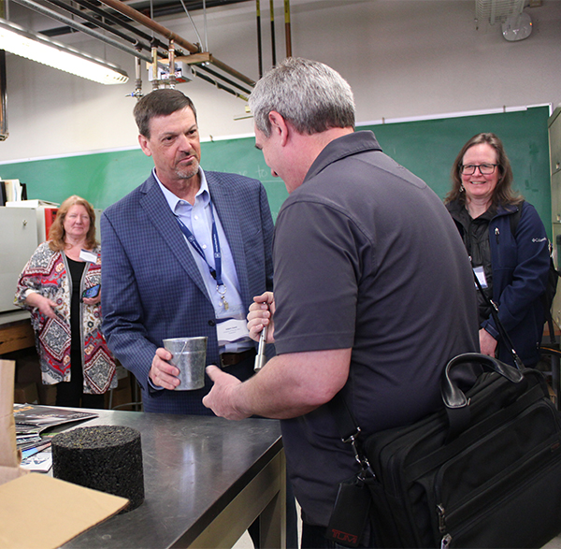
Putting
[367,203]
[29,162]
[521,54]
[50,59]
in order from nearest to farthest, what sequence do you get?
[367,203] → [50,59] → [521,54] → [29,162]

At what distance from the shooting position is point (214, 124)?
16.0 feet

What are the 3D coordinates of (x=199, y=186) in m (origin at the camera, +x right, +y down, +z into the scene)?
(-0.27, -0.29, 1.70)

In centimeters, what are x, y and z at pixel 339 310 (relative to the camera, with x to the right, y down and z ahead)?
(9, 5, 76)

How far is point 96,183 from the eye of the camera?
205 inches

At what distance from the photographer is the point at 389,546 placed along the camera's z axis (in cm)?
78

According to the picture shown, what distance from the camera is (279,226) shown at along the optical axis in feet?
2.74

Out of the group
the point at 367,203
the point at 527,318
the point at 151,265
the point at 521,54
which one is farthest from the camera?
the point at 521,54

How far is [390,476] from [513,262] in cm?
172

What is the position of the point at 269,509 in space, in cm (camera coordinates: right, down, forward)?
(-2, 53, 117)

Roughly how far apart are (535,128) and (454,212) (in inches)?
85.8

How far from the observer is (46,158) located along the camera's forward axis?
213 inches

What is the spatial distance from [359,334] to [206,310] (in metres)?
0.74

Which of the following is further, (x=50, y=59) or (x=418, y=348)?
(x=50, y=59)

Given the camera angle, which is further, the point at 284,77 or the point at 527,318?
the point at 527,318

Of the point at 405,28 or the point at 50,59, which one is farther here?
the point at 405,28

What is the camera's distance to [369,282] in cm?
80

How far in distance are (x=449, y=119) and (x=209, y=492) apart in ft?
12.9

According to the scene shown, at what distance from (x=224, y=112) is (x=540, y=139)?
272 centimetres

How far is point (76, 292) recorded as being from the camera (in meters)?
3.23

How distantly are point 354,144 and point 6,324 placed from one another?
115 inches

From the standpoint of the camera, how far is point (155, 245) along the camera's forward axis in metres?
1.53

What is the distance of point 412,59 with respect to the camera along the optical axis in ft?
14.0
